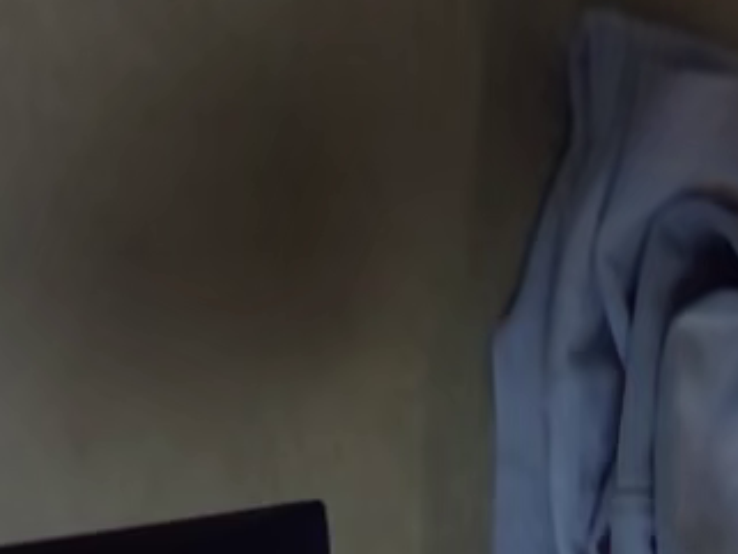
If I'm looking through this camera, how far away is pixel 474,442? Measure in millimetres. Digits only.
175
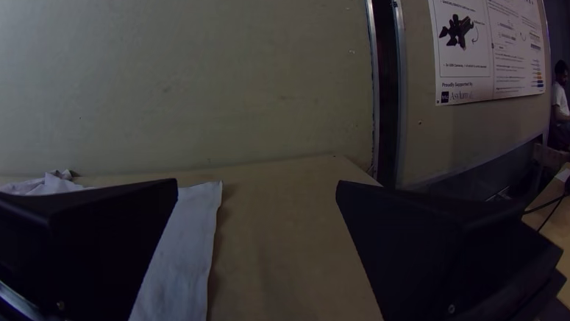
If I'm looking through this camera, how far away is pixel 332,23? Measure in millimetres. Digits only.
520
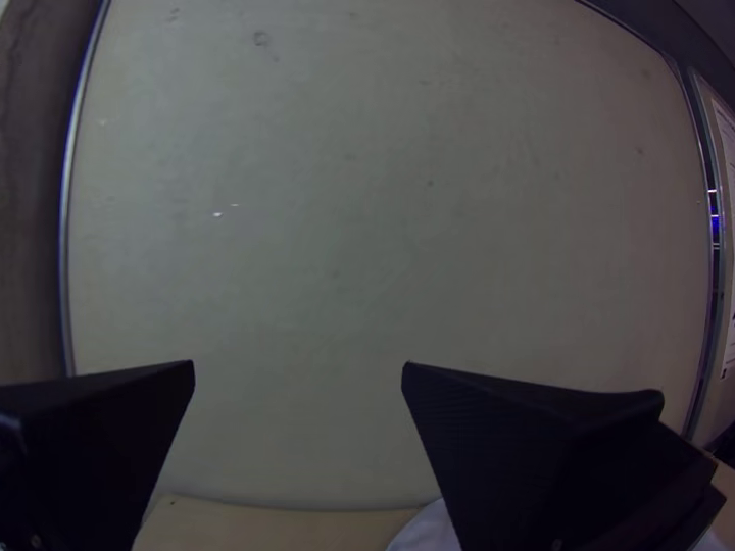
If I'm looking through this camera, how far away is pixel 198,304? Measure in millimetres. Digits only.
437
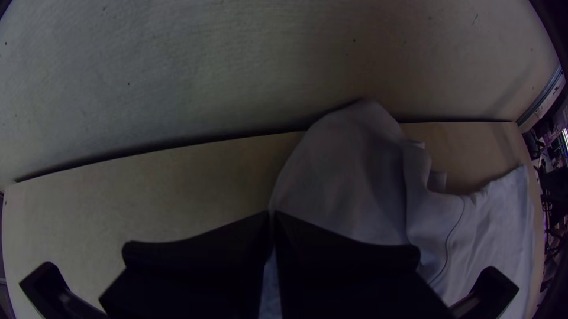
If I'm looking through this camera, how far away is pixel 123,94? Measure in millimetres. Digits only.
99
